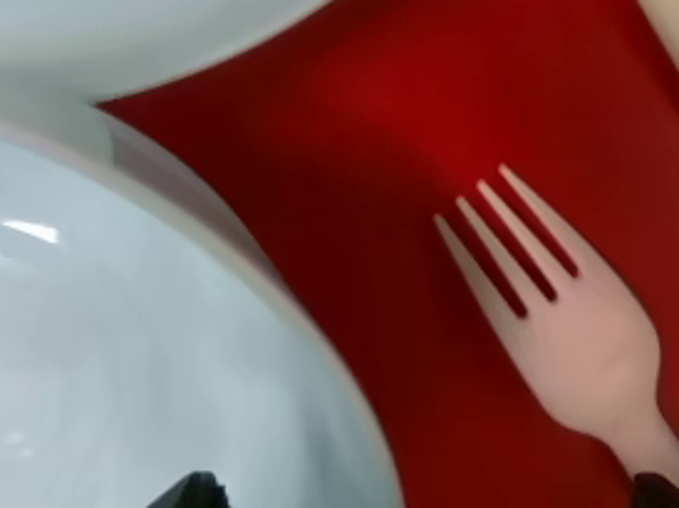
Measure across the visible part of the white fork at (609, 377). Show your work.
Actual size ≈ 2.4 cm
Edge pixels: (554, 415), (657, 346)
Size in pixels = √((657 - 554)² + (415 - 346)²) = 124 px
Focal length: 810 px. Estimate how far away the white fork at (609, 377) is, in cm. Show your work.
Depth = focal length × actual size / size in pixels = 810 × 2.4 / 124 = 15.7 cm
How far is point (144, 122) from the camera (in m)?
0.13
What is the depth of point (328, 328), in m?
0.14
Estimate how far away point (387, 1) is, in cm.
14.0
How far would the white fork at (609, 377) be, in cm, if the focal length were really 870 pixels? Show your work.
Depth = focal length × actual size / size in pixels = 870 × 2.4 / 124 = 16.8 cm
